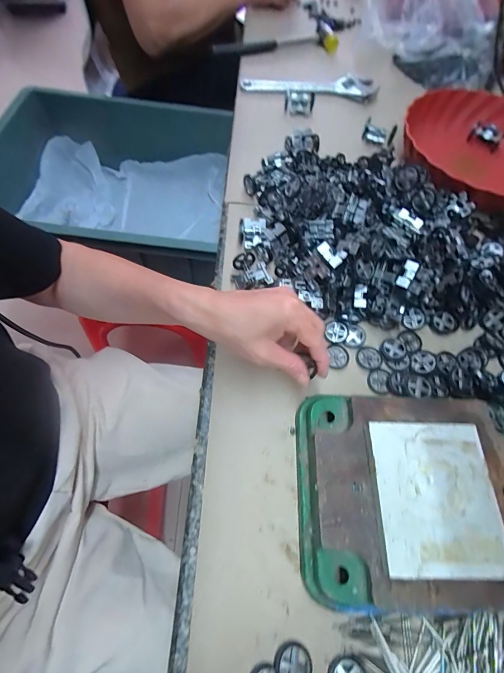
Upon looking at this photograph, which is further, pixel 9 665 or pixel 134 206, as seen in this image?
pixel 134 206

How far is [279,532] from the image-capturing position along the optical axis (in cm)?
28.0

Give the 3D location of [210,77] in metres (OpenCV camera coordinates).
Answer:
(-0.082, -0.509, 0.643)

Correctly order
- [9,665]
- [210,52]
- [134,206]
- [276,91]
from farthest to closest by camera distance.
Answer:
[134,206] > [210,52] > [276,91] > [9,665]

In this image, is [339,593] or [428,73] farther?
[428,73]

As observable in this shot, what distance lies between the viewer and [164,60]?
0.66 metres

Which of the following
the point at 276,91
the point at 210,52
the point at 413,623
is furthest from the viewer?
the point at 210,52

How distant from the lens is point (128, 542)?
457mm

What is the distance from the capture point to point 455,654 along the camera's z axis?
24.6 cm

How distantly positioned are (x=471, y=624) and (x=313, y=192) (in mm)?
429

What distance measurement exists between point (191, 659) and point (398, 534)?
0.18 m

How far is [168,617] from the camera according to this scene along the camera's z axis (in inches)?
16.04

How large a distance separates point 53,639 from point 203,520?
0.807ft

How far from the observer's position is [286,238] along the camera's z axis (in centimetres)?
39.7

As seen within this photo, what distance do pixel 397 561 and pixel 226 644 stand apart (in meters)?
0.14

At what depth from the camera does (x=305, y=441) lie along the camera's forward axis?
0.30 metres

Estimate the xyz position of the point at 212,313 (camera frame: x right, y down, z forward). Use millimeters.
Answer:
(-34, -20, 277)

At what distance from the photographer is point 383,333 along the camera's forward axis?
369mm

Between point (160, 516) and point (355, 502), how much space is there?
25.06 inches

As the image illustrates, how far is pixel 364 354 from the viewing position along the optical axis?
35.7 centimetres

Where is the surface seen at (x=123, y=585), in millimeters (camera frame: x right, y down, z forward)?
(-159, 307, 404)

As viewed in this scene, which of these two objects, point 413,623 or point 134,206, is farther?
point 134,206

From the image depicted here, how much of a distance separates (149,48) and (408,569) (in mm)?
869
